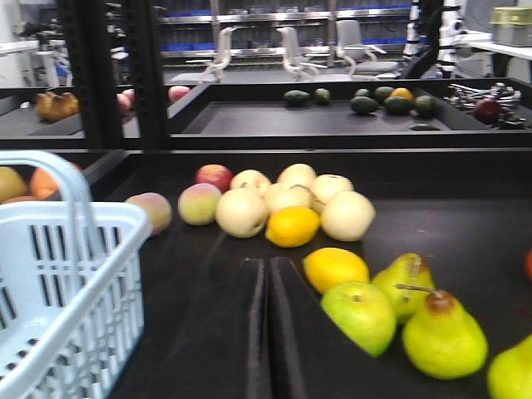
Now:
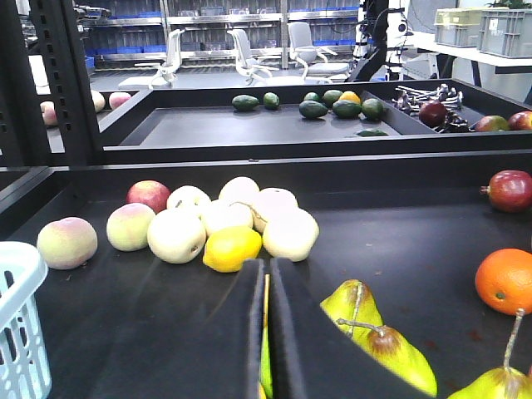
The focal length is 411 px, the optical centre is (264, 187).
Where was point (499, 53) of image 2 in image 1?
out of view
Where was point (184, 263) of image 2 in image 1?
[247, 238]
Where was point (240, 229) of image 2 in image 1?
[300, 210]
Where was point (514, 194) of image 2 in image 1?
out of view
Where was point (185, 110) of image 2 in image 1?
[239, 103]
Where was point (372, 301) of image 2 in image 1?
[429, 272]
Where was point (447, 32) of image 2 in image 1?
[505, 31]
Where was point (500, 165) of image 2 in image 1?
out of view
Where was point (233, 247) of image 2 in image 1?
[294, 224]
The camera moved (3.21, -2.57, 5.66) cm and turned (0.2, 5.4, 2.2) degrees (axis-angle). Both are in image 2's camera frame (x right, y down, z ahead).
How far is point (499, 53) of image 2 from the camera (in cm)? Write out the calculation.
Same point in image 1: out of view, so can't triangulate
Depth by eye ≈ 221.8 cm
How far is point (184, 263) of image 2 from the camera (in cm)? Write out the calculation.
Same point in image 1: (247, 238)
Lens distortion: small
With the camera's turn undone = (247, 238) rotated by (-0.2, -5.4, -2.2) degrees = (210, 241)
Shift in x = 210 − 184 = 26 px
Pixels from centre = 210 − 264 = -54 px
Depth = (focal length × move right − pixels from centre × move ahead) / shift = (411 × 3.21 − (-54) × 5.66) / 26 = (1319.31 − (-305.64)) / 26 = 1624.95 / 26 = 62.5 cm
